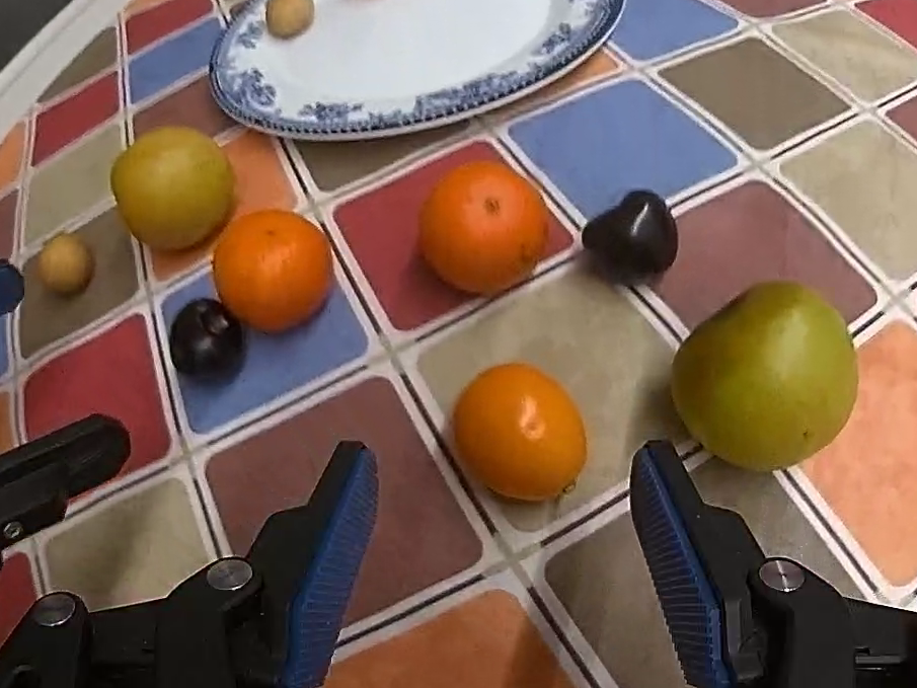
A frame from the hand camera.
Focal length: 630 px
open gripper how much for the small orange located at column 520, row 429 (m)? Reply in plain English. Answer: In reality, the small orange located at column 520, row 429 is 0.036 m wide.
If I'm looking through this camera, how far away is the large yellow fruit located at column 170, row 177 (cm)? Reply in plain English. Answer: Seen from the camera, the large yellow fruit located at column 170, row 177 lies at a depth of 20.2 cm.
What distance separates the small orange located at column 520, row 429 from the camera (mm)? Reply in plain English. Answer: Measured from the camera, the small orange located at column 520, row 429 is 149 mm away.
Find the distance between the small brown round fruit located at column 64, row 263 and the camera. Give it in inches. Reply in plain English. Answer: In camera coordinates, the small brown round fruit located at column 64, row 263 has a depth of 8.4 in.
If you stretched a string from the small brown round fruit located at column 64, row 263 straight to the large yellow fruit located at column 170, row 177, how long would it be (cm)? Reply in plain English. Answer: The straight-line distance between the small brown round fruit located at column 64, row 263 and the large yellow fruit located at column 170, row 177 is 6.9 cm.
